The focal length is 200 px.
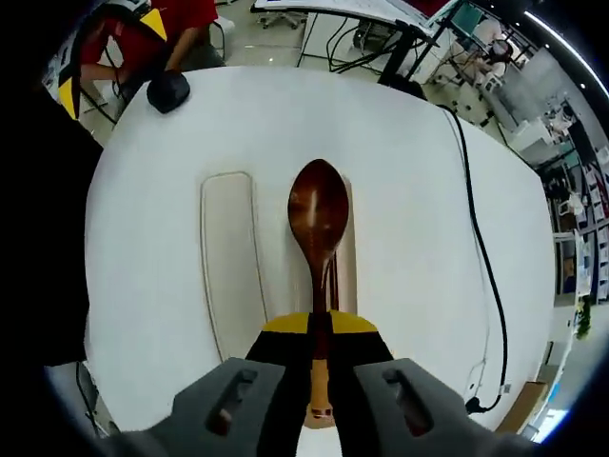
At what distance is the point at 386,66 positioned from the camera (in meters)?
0.401

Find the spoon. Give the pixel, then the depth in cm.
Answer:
(318, 215), 12.9 cm

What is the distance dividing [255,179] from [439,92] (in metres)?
2.385

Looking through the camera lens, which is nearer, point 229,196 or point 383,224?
point 229,196

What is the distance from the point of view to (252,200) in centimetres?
17.8

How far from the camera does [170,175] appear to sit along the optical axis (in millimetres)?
170

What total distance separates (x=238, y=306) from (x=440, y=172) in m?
0.285

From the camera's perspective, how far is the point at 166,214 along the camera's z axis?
160mm

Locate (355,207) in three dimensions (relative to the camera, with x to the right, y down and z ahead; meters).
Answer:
(0.039, -0.016, 0.194)

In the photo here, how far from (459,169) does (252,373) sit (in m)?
0.335

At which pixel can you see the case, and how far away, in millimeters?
(348, 249), 174 millimeters

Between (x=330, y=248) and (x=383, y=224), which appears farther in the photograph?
(x=383, y=224)

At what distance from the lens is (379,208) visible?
199mm

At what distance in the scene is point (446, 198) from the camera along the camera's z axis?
0.222m

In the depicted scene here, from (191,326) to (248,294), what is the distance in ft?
0.217

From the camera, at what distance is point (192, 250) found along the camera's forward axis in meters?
0.157

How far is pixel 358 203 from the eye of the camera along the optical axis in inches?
7.72

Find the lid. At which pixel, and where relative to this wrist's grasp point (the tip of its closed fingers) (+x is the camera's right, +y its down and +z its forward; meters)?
(229, 257), offset (-0.085, -0.026, 0.034)

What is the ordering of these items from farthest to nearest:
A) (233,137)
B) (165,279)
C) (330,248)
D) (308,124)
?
(308,124) > (233,137) > (165,279) > (330,248)

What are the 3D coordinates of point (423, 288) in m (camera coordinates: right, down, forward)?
(0.116, 0.070, 0.186)
